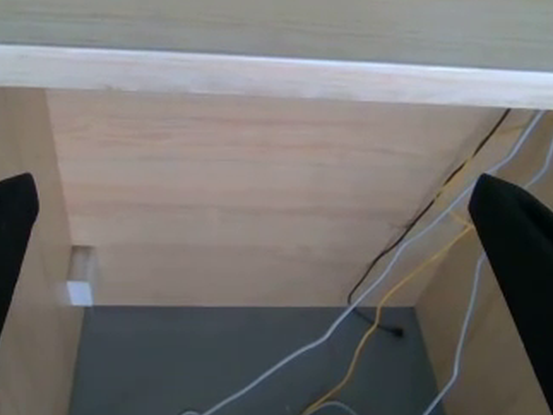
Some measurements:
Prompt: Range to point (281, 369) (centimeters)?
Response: 119.9 centimeters

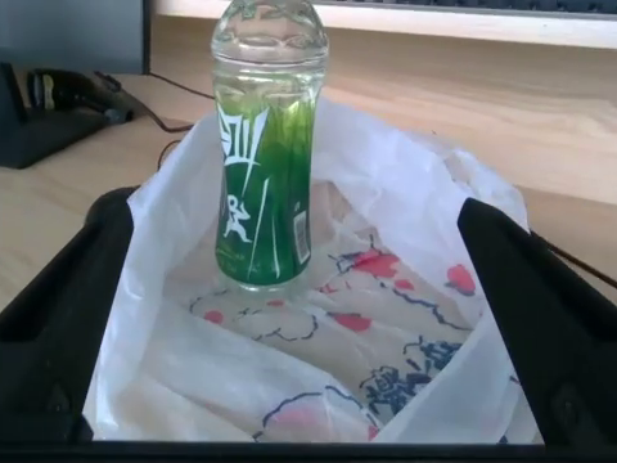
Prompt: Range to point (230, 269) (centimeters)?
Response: 29.9 centimeters

